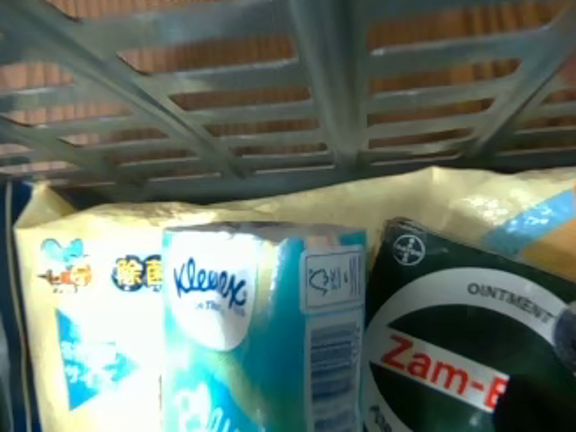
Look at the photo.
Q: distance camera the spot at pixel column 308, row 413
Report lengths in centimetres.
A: I'd say 12cm.
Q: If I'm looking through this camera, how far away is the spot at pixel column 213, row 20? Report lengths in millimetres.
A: Maybe 71mm.
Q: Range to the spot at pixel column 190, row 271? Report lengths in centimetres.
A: It's about 13cm away.
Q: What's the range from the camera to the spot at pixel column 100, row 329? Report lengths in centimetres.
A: Approximately 17cm.
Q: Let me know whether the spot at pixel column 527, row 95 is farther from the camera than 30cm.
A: Nope
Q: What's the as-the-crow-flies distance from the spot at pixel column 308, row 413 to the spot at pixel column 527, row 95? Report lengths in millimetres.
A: About 77mm, straight-line.
